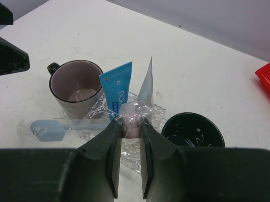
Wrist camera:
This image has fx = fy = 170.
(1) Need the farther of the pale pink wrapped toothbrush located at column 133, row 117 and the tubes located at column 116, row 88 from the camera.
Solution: That would be the tubes.
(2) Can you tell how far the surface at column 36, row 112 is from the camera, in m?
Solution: 0.336 meters, roughly.
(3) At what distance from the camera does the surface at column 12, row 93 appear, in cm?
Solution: Its depth is about 35.6 centimeters.
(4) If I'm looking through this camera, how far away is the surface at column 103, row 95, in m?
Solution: Roughly 0.265 meters from the viewpoint.
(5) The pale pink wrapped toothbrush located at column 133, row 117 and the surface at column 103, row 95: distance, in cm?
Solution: Somewhere around 14.3 centimeters.
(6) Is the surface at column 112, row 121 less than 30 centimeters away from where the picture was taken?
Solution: Yes
